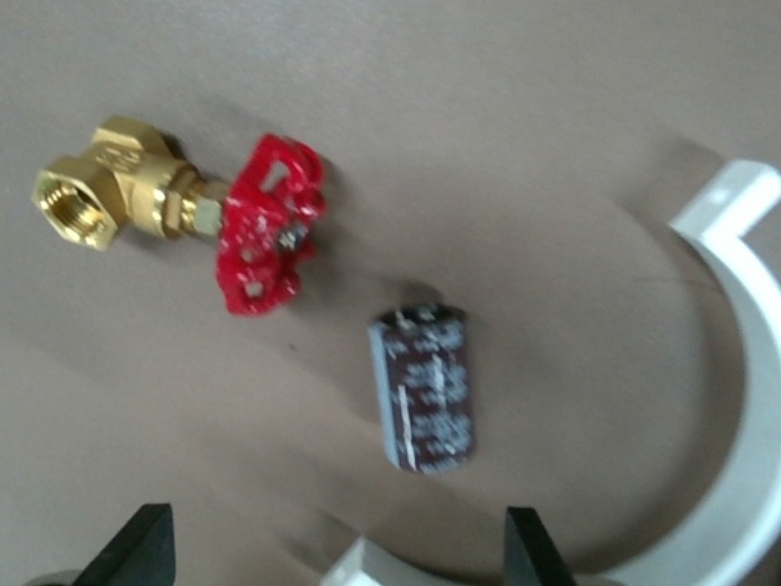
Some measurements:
the dark brown electrolytic capacitor located at (417, 341) side-to-side offset from the gripper axis ... right: 2 centimetres
the white curved bracket L/R of the fingertips ... right
Aim at the dark brown electrolytic capacitor located at (417, 341) image vertical direction ... up
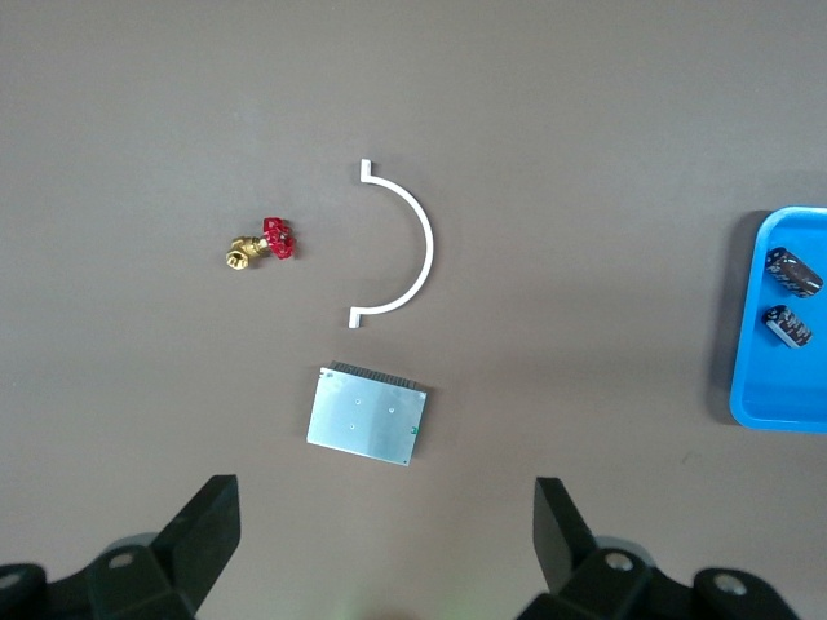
the grey box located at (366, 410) side-to-side offset from the gripper axis ... left: 5 centimetres
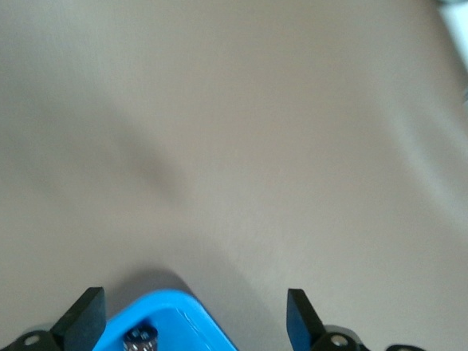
the dark brown electrolytic capacitor side-to-side offset from the gripper axis ... left: 5 centimetres
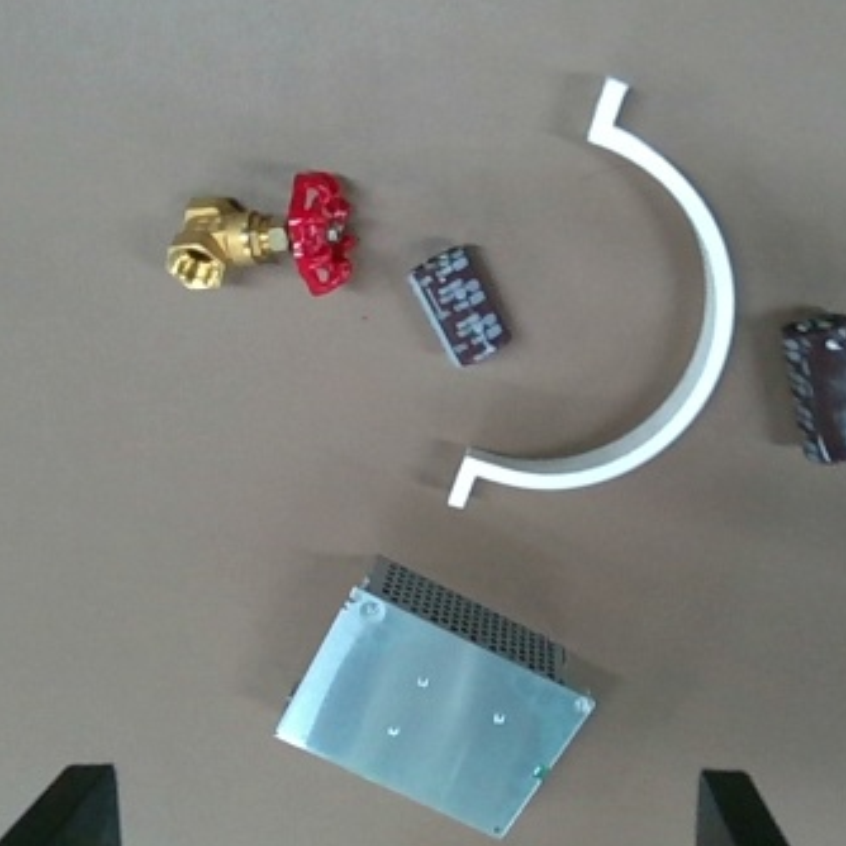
the dark brown electrolytic capacitor located at (819, 345) side-to-side offset from the gripper axis ... right: 16 centimetres
